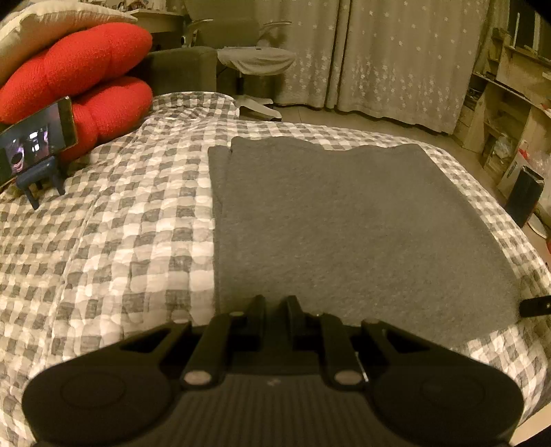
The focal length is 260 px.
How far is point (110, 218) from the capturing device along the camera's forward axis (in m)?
0.23

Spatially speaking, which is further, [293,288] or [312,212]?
[312,212]

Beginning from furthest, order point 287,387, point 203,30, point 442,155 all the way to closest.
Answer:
1. point 203,30
2. point 442,155
3. point 287,387

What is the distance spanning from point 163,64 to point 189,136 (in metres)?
0.35

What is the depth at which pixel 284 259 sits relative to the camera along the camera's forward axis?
19.4 centimetres

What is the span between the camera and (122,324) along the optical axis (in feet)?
0.50

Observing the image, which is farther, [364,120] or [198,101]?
[364,120]

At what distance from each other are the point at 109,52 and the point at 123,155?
21.8 centimetres

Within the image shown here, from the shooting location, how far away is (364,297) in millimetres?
174

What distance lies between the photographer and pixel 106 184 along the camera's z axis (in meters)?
0.27

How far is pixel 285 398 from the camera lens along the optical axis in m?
0.05

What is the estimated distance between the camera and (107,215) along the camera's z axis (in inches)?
9.02

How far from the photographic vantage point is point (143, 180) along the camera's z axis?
269mm

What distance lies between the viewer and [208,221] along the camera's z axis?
22.9cm

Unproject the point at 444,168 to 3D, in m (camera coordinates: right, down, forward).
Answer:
(0.302, -0.130, 0.366)

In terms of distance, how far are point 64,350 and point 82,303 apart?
43mm

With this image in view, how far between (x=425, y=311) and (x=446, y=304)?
25 millimetres

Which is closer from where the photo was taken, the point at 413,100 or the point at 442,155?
the point at 442,155

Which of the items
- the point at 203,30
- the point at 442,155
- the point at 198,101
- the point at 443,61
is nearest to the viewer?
the point at 442,155

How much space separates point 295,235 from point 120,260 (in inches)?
5.86

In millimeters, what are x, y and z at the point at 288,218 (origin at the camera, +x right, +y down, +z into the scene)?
(14, -21, 223)

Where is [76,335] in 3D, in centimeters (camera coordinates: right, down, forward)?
(-14.4, 6.9, 14.0)

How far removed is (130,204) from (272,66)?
1.26 m
